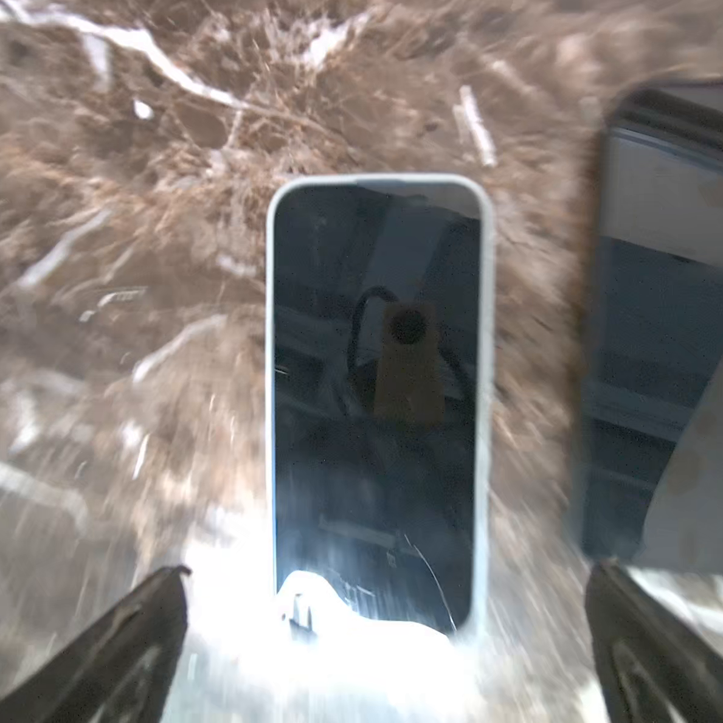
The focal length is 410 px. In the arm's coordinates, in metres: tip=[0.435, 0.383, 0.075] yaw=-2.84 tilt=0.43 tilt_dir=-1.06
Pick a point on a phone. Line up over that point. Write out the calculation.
Phone: pixel (374, 372)
Where the gripper would land: (396, 492)
Error right in the picture ~ -0.008 m
Error up in the picture ~ 0.042 m
Picture right, in the arm's axes = (cos(yaw), sin(yaw)) = (cos(-2.84), sin(-2.84)) = (-0.955, -0.297)
Picture up, in the arm's axes = (-sin(yaw), cos(yaw)) = (0.297, -0.955)
Move = error right * picture right + error up * picture up = -0.008 * (-0.955, -0.297) + 0.042 * (0.297, -0.955) = (0.020, -0.038) m
New position = tip + move = (0.435, 0.383) + (0.020, -0.038) = (0.455, 0.345) m
Length of the move = sqrt(0.020**2 + (-0.038)**2) = 0.043 m
Lined up to begin with (within 0.02 m)? 0.043 >= 0.02, so no
